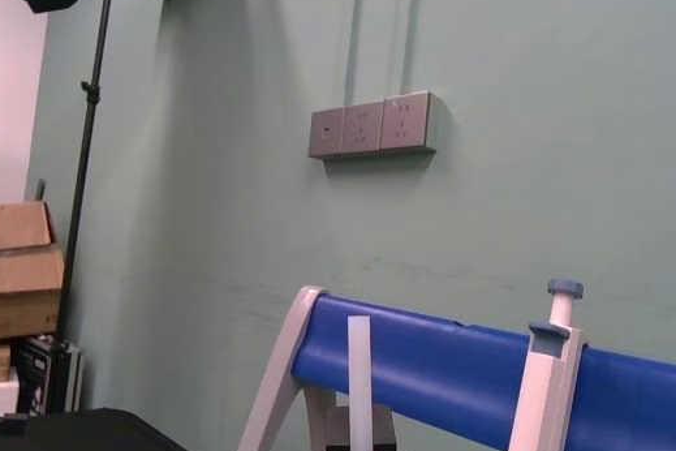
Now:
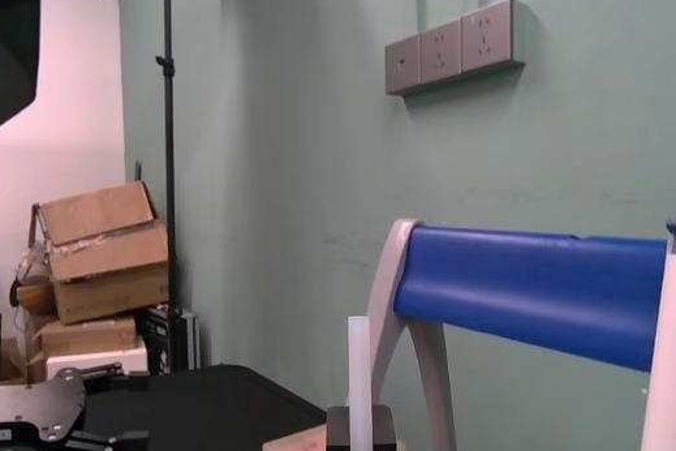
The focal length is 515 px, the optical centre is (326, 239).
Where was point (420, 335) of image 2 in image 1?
[313, 399]
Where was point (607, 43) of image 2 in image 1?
[505, 146]
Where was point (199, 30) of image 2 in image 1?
[131, 61]
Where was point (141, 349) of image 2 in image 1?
[12, 383]
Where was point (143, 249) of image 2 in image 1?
[34, 274]
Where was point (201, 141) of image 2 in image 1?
[115, 171]
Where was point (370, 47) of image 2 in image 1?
[298, 112]
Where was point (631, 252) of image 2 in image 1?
[502, 343]
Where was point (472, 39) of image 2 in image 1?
[391, 121]
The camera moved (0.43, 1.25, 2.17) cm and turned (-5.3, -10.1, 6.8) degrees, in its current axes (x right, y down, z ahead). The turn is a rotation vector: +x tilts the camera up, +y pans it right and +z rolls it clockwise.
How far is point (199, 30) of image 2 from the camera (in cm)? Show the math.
Match in image 1: (131, 61)
Lens distortion: small
Corrected for the turn = (131, 61) rotated by (5.3, 10.1, -6.8) degrees = (203, 36)
Parallax in y = 36 - 30 = 6 px, too small to triangulate
Estimated depth ≈ 171.8 cm
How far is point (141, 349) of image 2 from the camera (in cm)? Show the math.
Match in image 1: (12, 383)
Lens distortion: small
Corrected for the turn = (12, 383) rotated by (5.3, 10.1, -6.8) degrees = (145, 351)
Parallax in x = 145 - 141 = 4 px, too small to triangulate
Estimated depth ≈ 177.0 cm
